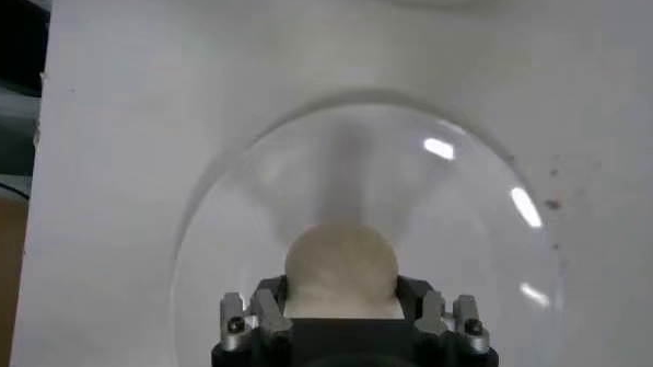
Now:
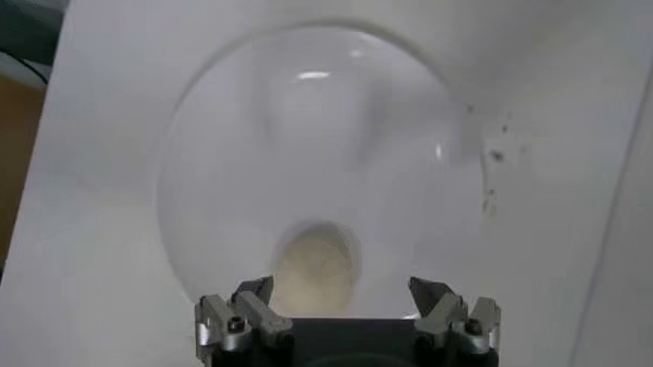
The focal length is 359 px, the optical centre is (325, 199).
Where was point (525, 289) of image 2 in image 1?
[619, 349]
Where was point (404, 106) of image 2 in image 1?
[445, 173]
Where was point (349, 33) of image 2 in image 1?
[372, 106]
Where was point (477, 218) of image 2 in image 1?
[551, 282]
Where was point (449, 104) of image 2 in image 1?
[495, 162]
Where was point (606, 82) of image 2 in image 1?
[650, 102]
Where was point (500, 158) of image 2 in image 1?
[556, 206]
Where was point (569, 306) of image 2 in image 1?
out of view
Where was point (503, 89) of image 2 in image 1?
[544, 130]
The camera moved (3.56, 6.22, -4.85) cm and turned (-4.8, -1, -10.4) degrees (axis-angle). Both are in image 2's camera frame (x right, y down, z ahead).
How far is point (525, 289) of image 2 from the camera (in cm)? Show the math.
Same point in image 1: (619, 349)
Lens distortion: small
With the camera's turn undone = (619, 349) rotated by (4.8, 1, 10.4) degrees = (590, 366)
Parallax in y = 366 - 289 = 77 px
Pixels from centre = 366 - 199 = 167 px
Depth = (focal length × move down - pixels from centre × move ahead) / parallax = (359 × 6.22 - 167 × (-4.85)) / 77 = (2232.98 - (-809.95)) / 77 = 3042.93 / 77 = 39.5 cm
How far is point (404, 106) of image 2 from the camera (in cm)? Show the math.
Same point in image 1: (445, 173)
Lens distortion: small
With the camera's turn undone = (445, 173) rotated by (4.8, 1, 10.4) degrees = (458, 165)
Parallax in y = 165 - 106 = 59 px
Pixels from centre = 165 - 199 = -34 px
Depth = (focal length × move down - pixels from centre × move ahead) / parallax = (359 × 6.22 - (-34) × (-4.85)) / 59 = (2232.98 - 164.9) / 59 = 2068.08 / 59 = 35.1 cm
